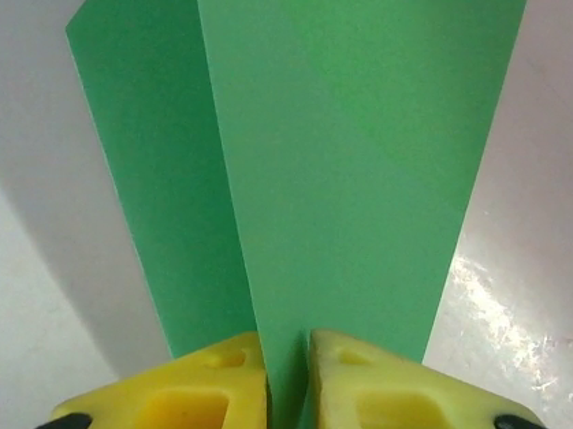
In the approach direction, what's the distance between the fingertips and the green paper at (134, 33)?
5.3 cm

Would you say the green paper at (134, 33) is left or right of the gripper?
left

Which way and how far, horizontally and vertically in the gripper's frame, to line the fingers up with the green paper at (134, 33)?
left 3.6 cm and up 4.5 cm

